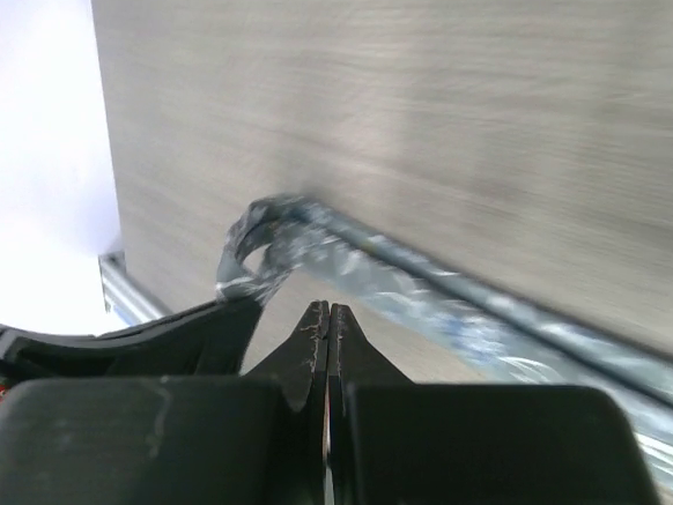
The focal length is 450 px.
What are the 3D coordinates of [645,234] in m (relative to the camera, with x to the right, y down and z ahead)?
(0.117, -0.007, 0.169)

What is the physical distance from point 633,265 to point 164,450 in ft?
0.63

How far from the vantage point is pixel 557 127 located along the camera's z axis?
0.593ft

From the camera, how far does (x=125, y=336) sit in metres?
0.21

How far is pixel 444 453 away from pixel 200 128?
14.45 inches

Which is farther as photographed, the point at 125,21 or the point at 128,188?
the point at 128,188

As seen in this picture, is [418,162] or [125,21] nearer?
[418,162]

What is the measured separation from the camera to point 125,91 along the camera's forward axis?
1.423 ft

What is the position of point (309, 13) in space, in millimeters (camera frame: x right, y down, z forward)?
(-15, -134, 254)

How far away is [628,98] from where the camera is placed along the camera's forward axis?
16.2 cm

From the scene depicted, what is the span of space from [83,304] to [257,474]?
26.93 inches

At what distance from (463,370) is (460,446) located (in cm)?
22.8

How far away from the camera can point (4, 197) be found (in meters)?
0.51

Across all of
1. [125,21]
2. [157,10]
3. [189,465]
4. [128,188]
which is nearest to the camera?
[189,465]

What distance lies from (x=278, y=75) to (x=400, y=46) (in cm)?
9.4

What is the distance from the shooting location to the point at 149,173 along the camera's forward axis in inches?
17.51

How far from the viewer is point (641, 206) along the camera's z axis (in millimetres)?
168

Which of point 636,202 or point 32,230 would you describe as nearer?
point 636,202

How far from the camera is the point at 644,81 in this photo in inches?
6.19

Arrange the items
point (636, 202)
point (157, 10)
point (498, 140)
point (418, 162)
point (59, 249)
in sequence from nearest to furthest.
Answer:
point (636, 202)
point (498, 140)
point (418, 162)
point (157, 10)
point (59, 249)

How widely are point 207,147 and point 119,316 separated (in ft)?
1.19

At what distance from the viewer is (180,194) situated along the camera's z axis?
41.2 cm

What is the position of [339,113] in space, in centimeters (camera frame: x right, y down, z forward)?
(0.2, -7.9, 25.8)
